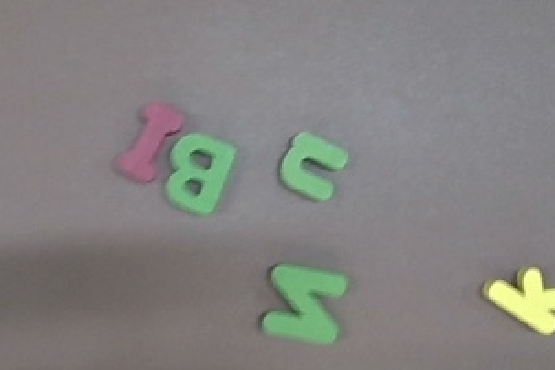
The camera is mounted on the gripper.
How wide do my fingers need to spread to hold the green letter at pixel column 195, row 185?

2.4 cm

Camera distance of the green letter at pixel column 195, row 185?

29.8 cm

